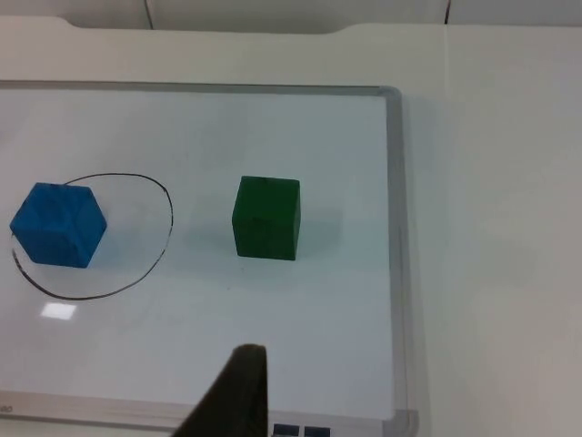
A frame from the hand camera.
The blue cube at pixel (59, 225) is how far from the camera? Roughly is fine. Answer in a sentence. The blue cube at pixel (59, 225) sits about 439 mm away.
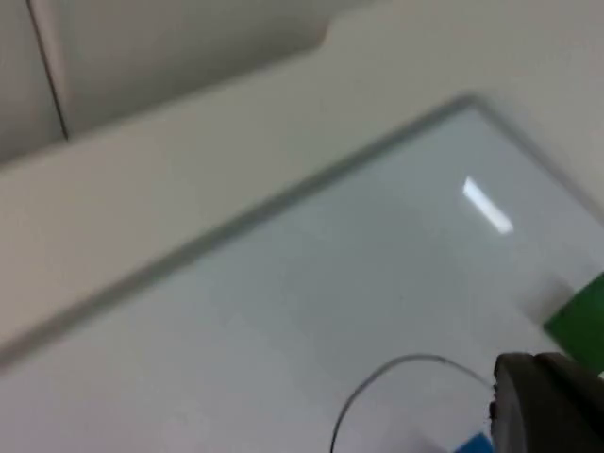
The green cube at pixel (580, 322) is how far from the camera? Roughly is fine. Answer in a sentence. The green cube at pixel (580, 322) sits about 395 mm away.
